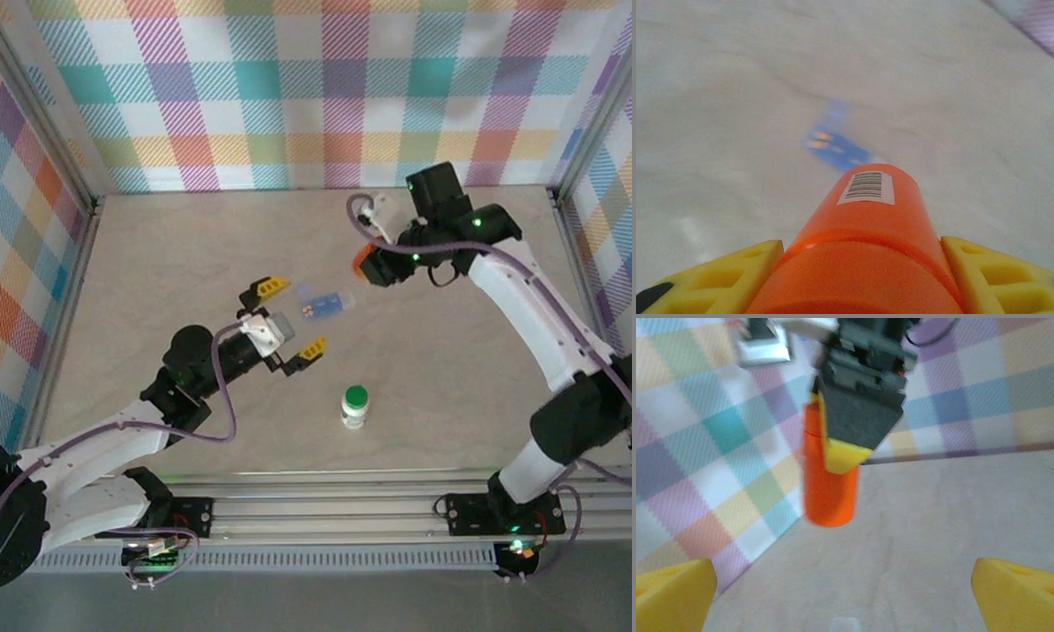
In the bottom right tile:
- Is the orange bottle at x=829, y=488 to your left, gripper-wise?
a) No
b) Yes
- b)
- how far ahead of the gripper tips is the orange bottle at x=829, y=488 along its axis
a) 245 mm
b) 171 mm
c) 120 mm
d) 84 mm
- c)
